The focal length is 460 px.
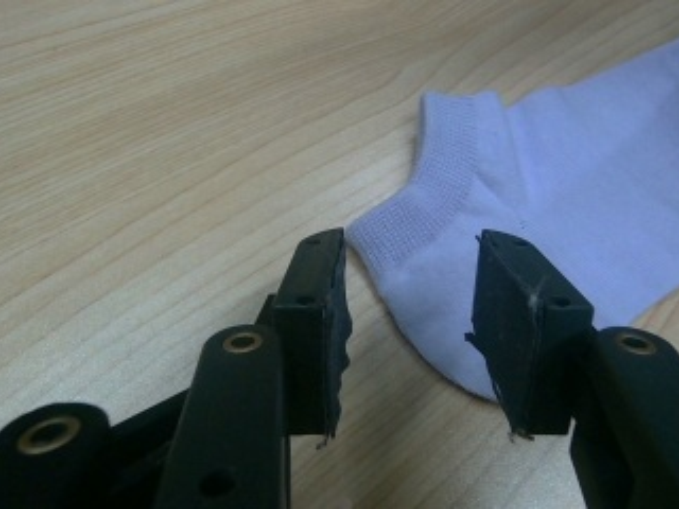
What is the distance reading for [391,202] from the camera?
134 millimetres

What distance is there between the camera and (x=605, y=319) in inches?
4.81

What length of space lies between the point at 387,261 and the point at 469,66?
9.7 centimetres

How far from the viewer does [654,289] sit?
0.128 metres

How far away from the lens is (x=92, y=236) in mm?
135

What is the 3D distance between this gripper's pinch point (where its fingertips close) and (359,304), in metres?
0.019

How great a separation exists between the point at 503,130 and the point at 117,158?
123mm

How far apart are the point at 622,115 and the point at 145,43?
0.178 metres

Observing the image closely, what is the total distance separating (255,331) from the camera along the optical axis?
0.239 ft

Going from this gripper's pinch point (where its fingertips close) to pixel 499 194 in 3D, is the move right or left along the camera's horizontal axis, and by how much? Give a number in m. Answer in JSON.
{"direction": "right", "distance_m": 0.032}

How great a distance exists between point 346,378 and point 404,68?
0.119 m

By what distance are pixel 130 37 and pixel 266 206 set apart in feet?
0.313

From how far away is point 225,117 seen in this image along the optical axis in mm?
159

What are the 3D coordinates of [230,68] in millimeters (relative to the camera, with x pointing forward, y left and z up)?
(171, 40, 68)

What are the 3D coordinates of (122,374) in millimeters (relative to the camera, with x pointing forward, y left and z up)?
(117, 53, -30)

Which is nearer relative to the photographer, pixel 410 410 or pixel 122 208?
pixel 410 410

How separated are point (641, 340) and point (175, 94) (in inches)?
6.20

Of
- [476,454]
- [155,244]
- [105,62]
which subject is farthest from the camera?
[105,62]

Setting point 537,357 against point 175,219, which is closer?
point 537,357

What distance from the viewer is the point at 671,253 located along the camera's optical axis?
0.134 m

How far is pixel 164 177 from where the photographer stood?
0.480 ft

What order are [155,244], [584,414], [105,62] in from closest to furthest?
[584,414], [155,244], [105,62]

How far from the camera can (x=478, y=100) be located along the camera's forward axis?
14.8cm

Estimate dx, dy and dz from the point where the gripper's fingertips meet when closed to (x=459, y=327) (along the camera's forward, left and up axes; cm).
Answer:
(0.8, -1.5, -1.2)

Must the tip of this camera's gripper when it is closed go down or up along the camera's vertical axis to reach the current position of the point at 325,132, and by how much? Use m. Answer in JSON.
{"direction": "up", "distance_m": 0.049}

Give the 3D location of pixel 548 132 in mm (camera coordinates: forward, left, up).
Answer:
(154, -72, 42)

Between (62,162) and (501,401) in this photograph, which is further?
(62,162)
